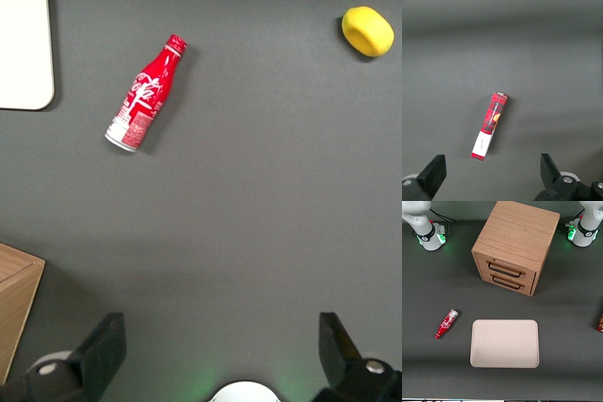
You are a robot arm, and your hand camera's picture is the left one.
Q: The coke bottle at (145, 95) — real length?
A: Around 187 mm
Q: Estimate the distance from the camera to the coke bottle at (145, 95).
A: Around 489 mm
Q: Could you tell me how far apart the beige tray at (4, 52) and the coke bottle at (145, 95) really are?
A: Around 246 mm
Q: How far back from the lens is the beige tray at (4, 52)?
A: Around 516 mm
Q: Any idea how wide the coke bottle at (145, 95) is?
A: Around 52 mm
